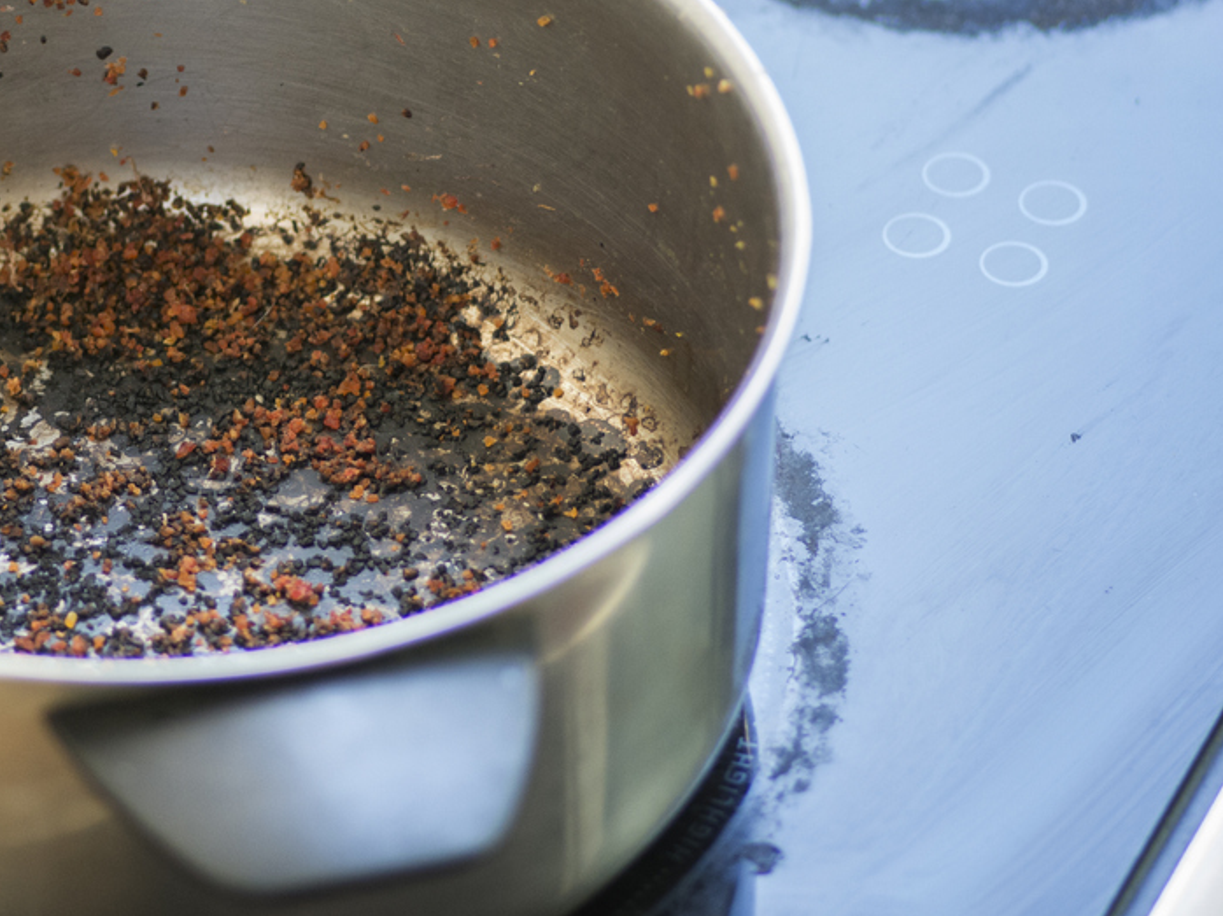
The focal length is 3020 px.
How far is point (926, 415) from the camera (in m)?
0.53
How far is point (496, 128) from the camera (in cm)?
58.0
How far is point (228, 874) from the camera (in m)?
0.39
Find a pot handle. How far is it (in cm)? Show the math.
Position in the image: (319, 771)
Edge pixels: (97, 785), (531, 753)
Apparent size = √((531 - 97)² + (785 - 753)²) = 435 px
Actual size ≈ 5.7 cm
Depth = focal length · actual size / apparent size = 3020 · 5.7 / 435 = 39.6 cm
